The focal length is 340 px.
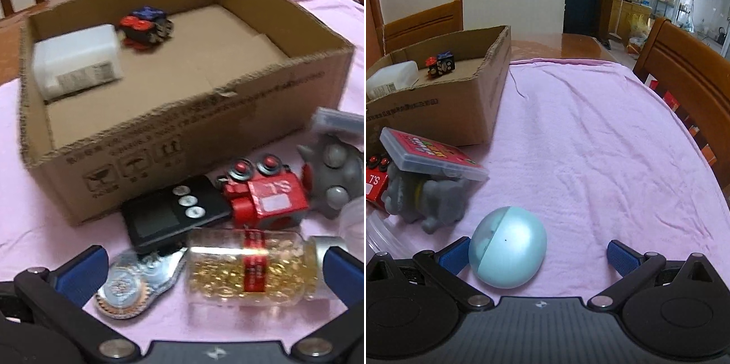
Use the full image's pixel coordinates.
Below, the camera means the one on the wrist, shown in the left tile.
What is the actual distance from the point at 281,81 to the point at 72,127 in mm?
171

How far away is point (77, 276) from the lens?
0.114 meters

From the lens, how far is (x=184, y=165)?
0.235 metres

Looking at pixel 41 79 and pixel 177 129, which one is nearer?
pixel 177 129

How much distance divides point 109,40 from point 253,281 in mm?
241

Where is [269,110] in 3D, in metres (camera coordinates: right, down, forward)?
(0.061, -0.050, 0.227)

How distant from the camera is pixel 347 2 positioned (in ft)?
1.375

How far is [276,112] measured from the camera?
23.3cm

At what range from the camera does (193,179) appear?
24.3cm

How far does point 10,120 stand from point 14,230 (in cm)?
13.4

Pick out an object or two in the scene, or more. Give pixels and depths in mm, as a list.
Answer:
- cardboard box (175, 133): 206 mm
- white plastic container (75, 60): 278 mm
- red toy vehicle (265, 198): 208 mm

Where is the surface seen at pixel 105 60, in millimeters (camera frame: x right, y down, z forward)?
(-70, -108, 283)

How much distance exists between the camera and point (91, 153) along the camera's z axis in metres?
0.188

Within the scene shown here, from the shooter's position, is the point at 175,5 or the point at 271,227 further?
the point at 175,5

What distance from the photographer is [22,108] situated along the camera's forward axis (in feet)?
0.677

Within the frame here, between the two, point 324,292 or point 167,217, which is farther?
point 167,217

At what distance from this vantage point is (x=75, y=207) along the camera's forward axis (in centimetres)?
21.8

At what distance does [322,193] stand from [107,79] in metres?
0.213
